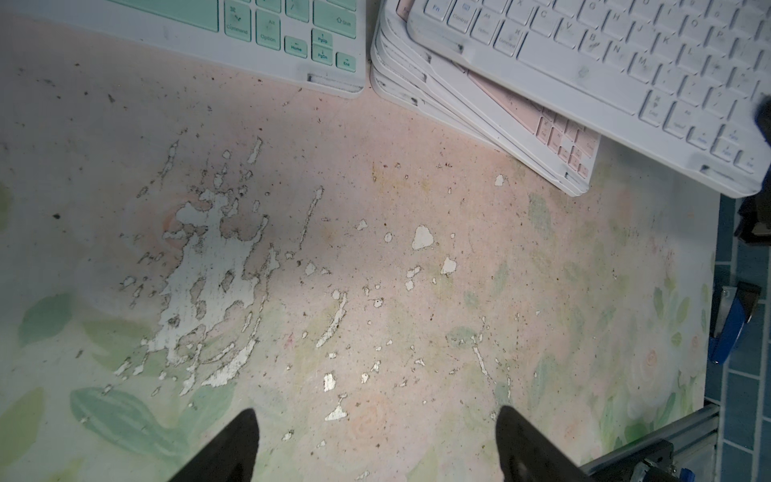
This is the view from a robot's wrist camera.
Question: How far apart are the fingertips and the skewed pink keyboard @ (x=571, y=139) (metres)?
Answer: 0.276 metres

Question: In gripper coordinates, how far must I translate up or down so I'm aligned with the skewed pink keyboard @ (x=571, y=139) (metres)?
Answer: 0.061 metres up

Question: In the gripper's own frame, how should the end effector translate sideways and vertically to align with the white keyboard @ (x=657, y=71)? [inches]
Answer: 7.9 inches to the right, 4.3 inches up

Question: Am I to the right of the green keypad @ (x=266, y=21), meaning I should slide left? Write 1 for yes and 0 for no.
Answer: 1

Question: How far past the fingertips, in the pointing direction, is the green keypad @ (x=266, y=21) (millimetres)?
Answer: 141 millimetres

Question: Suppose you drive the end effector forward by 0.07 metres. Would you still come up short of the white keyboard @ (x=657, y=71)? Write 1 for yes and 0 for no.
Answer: 1

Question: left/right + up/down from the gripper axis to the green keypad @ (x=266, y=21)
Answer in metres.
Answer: 0.068 metres to the left, 0.130 metres up

